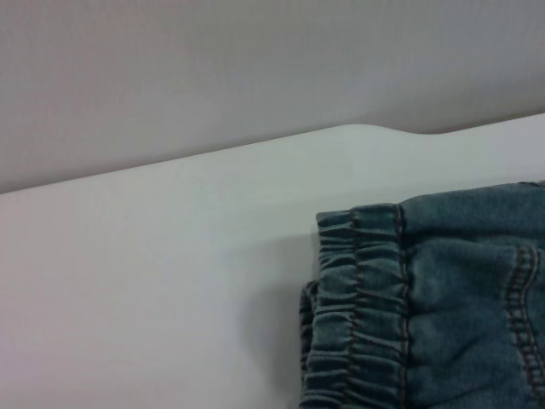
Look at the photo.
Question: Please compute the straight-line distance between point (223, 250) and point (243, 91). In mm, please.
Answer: approx. 93 millimetres

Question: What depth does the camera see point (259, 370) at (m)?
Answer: approx. 0.253 metres

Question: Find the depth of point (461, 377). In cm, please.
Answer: approx. 21.9 centimetres

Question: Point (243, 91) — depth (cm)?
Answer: approx. 30.1 centimetres

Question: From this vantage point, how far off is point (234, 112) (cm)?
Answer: approx. 31.5 centimetres

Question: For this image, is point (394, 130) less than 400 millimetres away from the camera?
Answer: yes

